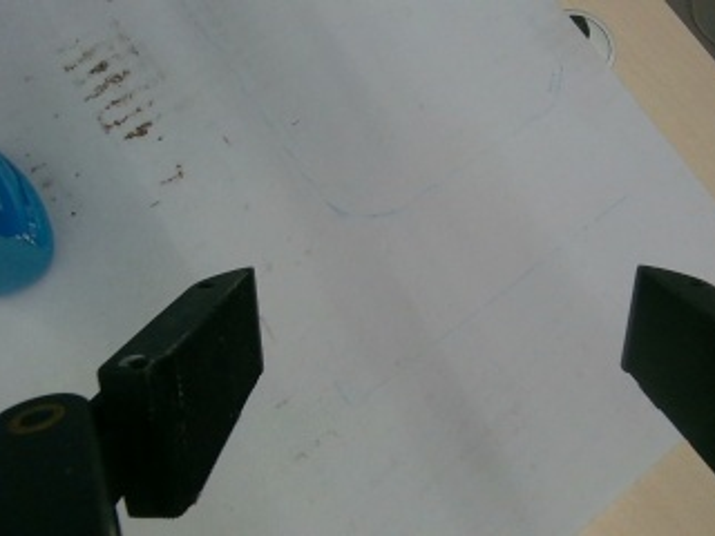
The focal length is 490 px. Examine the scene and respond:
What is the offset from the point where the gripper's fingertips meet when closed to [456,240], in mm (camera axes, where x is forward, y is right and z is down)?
(161, 38, -22)

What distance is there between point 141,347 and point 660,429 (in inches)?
11.06

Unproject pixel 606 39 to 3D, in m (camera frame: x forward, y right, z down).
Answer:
(0.325, 0.175, -0.161)

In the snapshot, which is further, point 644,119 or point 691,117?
point 691,117

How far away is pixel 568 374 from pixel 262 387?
0.541 feet

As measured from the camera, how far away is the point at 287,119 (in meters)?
0.283

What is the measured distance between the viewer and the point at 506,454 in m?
0.250

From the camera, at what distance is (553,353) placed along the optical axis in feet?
0.856

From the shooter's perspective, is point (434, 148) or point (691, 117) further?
point (691, 117)

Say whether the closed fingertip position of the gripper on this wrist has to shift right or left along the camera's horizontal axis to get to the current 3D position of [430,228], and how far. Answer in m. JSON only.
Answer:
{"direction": "right", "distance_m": 0.023}

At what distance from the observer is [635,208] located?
11.04 inches

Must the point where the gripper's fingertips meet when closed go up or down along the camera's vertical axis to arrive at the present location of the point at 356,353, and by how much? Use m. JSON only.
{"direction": "down", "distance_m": 0.039}

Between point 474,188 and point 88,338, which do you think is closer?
point 88,338

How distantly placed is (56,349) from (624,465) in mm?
301

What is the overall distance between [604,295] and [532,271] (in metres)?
0.045

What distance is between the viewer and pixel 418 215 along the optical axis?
27.4cm

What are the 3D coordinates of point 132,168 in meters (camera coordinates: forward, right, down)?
(0.274, -0.121, -0.054)

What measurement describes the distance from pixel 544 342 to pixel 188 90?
246mm

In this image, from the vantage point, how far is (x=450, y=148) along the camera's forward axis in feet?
0.928

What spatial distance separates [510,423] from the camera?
9.96 inches

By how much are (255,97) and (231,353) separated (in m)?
0.228

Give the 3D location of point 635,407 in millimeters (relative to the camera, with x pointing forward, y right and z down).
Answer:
(257, 155, 78)

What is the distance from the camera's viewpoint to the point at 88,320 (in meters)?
0.257

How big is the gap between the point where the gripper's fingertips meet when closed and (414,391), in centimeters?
15.6

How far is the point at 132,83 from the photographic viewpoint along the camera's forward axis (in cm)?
28.4

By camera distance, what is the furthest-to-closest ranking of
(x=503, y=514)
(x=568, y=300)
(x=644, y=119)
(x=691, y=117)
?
(x=691, y=117) → (x=644, y=119) → (x=568, y=300) → (x=503, y=514)

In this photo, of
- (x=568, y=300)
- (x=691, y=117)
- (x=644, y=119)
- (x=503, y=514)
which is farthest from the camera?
(x=691, y=117)
